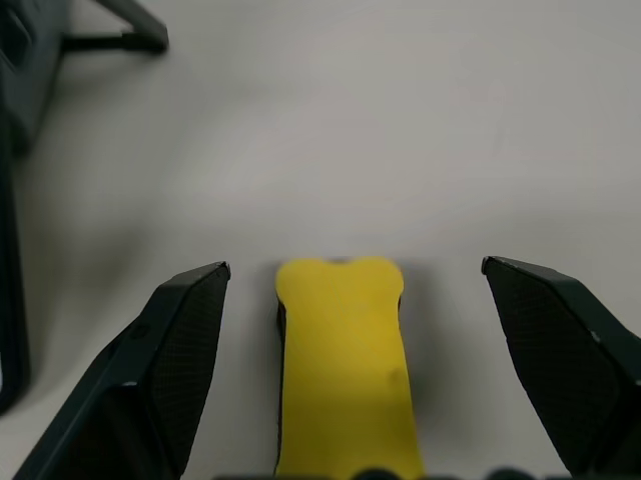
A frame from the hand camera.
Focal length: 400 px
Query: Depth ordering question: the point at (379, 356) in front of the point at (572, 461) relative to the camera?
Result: No
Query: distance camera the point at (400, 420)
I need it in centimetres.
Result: 8.9 cm
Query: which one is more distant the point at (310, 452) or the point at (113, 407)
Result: The point at (310, 452)
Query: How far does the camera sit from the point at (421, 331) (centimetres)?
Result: 11.4 cm
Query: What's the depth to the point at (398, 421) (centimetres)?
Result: 8.9 cm
